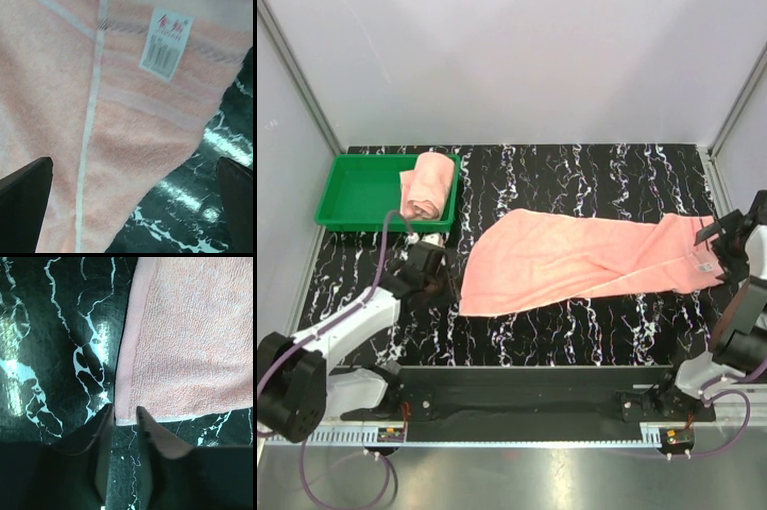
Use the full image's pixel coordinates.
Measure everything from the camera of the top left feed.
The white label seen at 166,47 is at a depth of 19.5 cm.
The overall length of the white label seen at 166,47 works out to 4.5 cm.
